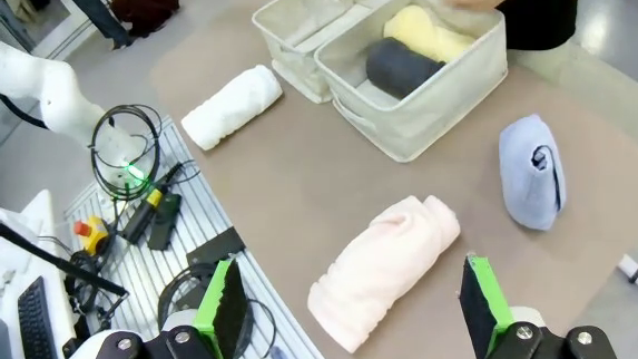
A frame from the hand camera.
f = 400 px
The longest measurement of the pink roll is around 234 millimetres.
From the pink roll seen at [384, 268] to the power strip seen at [145, 201] it is 728 millimetres.
The real-world width of the pink roll is close to 100 millimetres.
